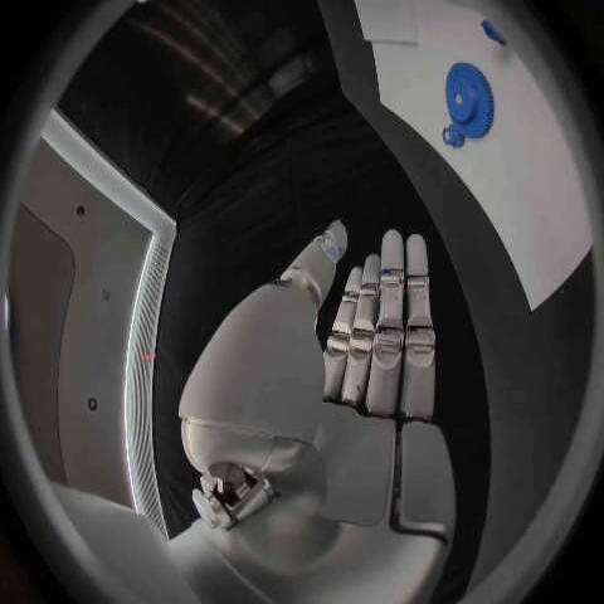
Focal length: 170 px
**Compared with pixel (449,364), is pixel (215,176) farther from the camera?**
yes

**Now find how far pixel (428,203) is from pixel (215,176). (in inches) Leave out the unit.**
64.9

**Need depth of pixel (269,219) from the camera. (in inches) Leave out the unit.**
35.7

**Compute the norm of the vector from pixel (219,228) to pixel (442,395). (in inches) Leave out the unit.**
55.2

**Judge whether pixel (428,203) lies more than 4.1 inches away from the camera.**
yes

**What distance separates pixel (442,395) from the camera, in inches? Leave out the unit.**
15.3

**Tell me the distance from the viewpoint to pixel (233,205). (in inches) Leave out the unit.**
43.0

